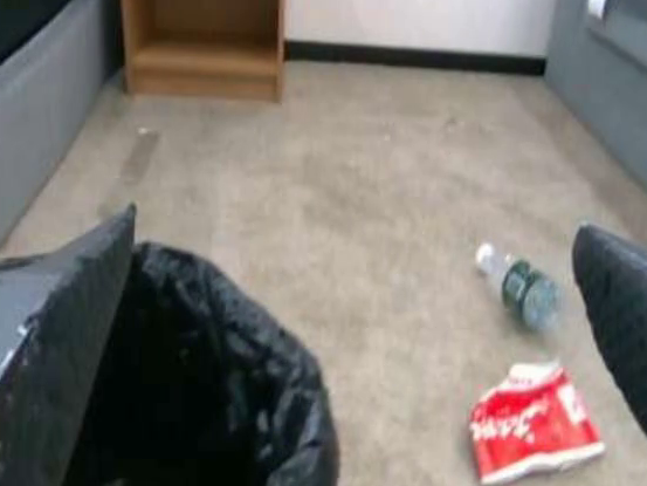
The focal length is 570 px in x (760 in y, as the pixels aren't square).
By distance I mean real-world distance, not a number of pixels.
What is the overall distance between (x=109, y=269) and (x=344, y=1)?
168.6cm

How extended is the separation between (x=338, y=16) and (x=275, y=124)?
1.601ft

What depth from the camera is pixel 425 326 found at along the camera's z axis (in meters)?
0.846

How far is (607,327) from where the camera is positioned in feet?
0.408

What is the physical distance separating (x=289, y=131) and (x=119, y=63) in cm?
56.0

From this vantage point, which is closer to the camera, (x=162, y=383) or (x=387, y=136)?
(x=162, y=383)

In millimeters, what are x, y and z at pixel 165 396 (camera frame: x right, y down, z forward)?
(-112, 82, 405)

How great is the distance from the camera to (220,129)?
52.26 inches

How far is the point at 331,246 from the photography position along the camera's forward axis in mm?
988

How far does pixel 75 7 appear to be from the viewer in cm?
126.9

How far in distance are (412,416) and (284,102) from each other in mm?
919

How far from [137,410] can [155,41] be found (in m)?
1.296

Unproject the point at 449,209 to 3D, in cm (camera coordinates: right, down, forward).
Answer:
(24.7, -4.9, 112.5)

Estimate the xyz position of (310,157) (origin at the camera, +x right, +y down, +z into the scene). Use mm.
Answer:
(-27, -140, 1255)

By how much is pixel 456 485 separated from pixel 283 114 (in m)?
0.944

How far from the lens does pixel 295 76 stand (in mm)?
1640

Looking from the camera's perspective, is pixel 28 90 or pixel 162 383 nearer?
pixel 162 383

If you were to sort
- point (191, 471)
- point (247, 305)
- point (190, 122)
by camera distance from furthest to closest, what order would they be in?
point (190, 122) > point (191, 471) > point (247, 305)

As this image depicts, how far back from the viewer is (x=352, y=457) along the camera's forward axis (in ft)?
2.141

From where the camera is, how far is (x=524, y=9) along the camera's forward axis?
174.9cm

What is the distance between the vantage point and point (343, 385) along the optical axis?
739mm

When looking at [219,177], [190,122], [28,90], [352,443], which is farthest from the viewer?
[190,122]

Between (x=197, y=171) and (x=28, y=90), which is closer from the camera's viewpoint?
(x=28, y=90)
